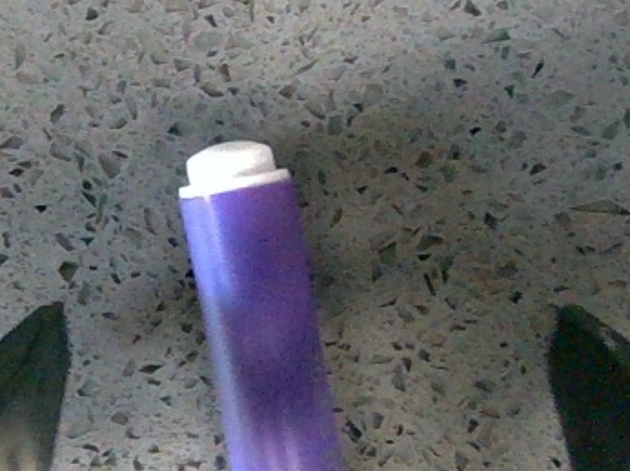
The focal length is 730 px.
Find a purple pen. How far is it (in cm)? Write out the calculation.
Location: (264, 375)
Edges: (216, 390), (325, 369)
Apparent span = √((325 − 216)² + (390 − 369)²) = 111 px
Real span ≈ 1.5 cm
Depth = focal length × real span / apparent span = 730 × 1.5 / 111 = 9.9 cm
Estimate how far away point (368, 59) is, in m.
0.105
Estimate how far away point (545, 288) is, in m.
0.103
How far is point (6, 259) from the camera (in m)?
0.110
